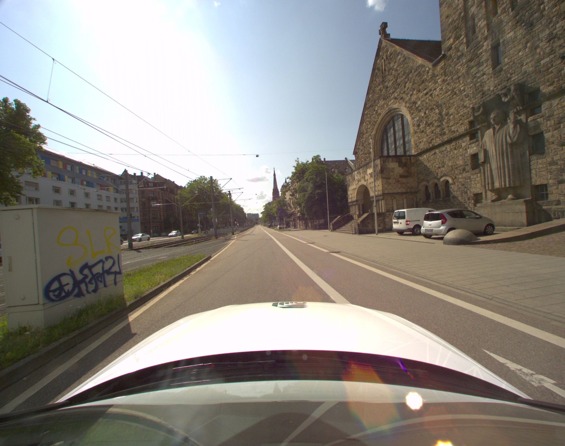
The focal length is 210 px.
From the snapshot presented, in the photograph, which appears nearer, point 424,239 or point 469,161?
point 424,239

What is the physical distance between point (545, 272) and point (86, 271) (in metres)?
9.59

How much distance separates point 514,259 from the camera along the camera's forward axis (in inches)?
248

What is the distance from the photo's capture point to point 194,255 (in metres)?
10.1

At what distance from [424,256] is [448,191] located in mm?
12870

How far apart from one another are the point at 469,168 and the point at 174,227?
71.1m

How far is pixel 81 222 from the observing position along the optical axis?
12.1 feet

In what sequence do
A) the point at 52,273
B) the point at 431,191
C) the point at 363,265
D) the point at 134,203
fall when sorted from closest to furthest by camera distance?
the point at 52,273
the point at 363,265
the point at 431,191
the point at 134,203

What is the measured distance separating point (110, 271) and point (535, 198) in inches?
740

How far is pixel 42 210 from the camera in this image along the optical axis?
309 centimetres

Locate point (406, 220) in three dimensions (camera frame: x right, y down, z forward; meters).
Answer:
(8.15, -0.07, 14.34)

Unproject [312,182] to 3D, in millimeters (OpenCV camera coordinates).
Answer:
(4124, -6054, 33048)

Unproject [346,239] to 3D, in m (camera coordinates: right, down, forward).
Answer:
(4.50, 1.29, 15.78)

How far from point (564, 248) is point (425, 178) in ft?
43.1

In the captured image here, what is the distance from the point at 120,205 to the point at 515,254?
81533 millimetres

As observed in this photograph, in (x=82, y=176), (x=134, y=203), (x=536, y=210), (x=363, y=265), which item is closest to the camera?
(x=363, y=265)

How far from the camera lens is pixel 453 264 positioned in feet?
20.7

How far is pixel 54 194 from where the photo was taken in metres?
43.7

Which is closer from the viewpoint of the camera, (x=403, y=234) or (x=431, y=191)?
(x=403, y=234)

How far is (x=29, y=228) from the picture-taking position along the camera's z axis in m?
3.07

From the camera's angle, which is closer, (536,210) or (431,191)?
(536,210)

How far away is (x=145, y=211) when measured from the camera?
66.3m

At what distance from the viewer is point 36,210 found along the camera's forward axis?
308 centimetres
